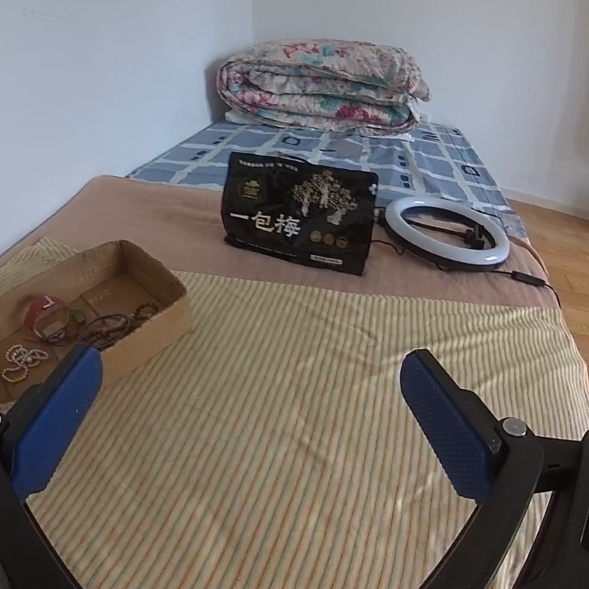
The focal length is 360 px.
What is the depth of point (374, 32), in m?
1.356
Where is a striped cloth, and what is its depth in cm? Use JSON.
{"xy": [304, 391], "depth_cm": 35.4}
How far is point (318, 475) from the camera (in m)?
0.274
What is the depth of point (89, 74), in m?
0.705
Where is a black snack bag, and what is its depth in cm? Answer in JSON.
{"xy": [301, 216], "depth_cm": 53.2}
